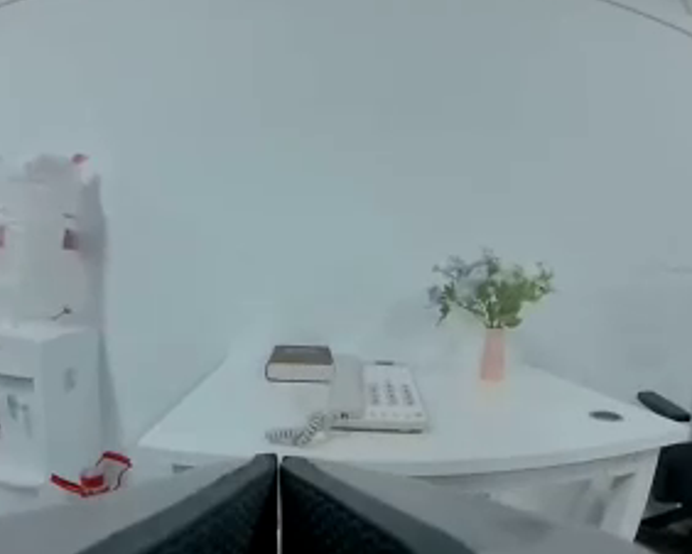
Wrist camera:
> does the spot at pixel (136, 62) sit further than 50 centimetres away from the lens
Yes.
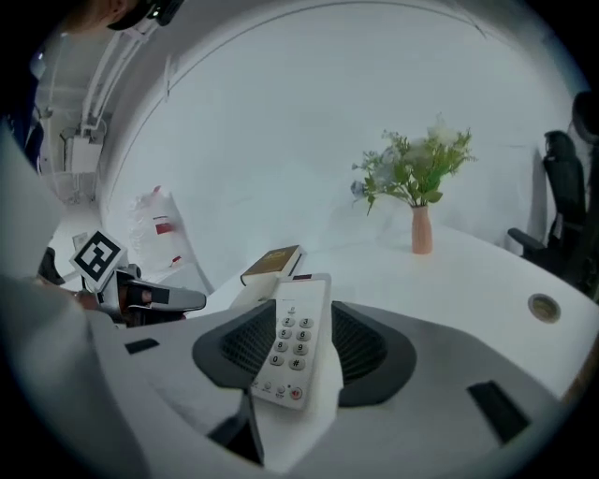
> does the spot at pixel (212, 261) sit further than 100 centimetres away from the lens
No.
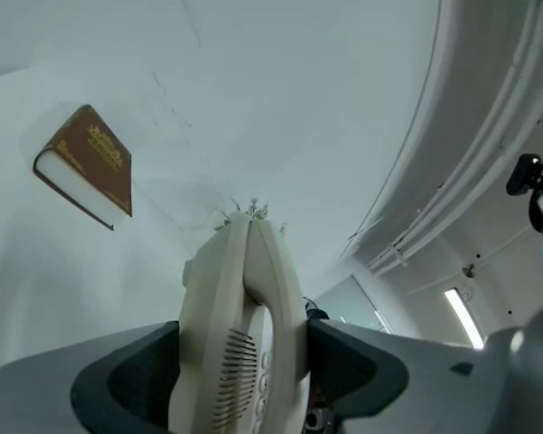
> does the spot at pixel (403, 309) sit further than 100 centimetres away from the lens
Yes.
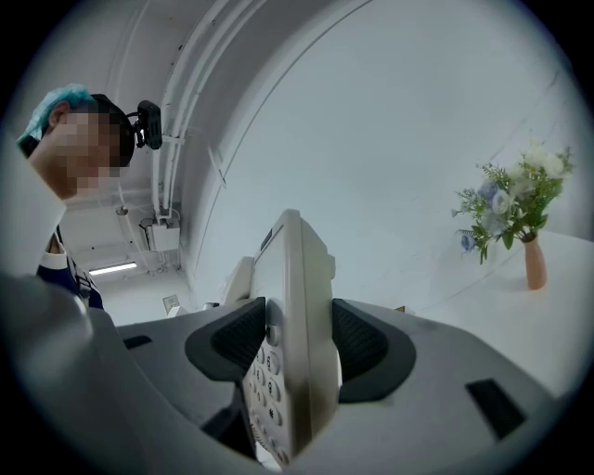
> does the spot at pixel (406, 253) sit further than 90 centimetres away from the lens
No.
